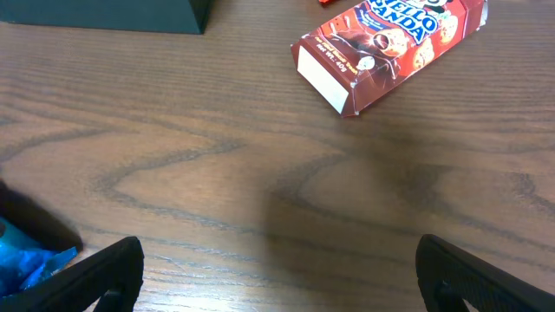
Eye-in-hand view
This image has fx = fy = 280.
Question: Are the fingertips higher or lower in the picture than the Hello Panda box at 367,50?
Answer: Lower

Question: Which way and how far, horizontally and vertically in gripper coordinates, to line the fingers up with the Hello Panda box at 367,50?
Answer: Right: 6.5 centimetres and up: 5.6 centimetres

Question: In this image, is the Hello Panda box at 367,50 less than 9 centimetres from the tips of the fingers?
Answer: No

